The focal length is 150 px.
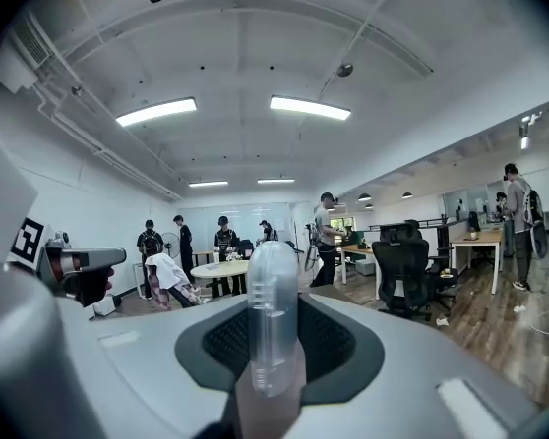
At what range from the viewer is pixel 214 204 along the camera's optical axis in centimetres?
549.3

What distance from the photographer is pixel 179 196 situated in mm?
4878

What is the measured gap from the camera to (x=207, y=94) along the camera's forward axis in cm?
211.1

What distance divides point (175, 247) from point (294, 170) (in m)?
5.160

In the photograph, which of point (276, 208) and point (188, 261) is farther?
point (276, 208)

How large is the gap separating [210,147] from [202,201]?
90.36 inches

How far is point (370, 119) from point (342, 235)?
282.9 cm

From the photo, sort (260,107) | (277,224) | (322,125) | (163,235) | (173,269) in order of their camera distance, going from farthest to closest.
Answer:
1. (277,224)
2. (163,235)
3. (322,125)
4. (260,107)
5. (173,269)

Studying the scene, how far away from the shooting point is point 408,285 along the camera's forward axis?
0.936 m

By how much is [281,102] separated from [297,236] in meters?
4.932

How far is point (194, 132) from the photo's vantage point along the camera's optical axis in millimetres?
3074

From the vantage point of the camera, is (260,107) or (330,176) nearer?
(260,107)

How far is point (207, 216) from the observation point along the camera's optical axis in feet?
17.721

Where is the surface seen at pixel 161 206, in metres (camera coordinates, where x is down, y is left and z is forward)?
(-0.462, 3.952, 4.569)

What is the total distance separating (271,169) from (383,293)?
5.243 m

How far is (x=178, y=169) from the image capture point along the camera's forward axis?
4689mm

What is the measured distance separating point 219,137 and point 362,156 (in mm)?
3594

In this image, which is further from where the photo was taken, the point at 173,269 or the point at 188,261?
the point at 188,261

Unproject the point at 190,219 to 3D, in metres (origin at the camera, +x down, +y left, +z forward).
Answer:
(-0.011, 3.214, 5.312)

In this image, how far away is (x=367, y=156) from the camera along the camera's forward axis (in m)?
2.957

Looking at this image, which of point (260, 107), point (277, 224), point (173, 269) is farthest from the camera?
point (277, 224)

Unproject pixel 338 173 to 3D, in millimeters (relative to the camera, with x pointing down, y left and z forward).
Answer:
(-1414, -1935, 4163)

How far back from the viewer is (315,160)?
5141 mm
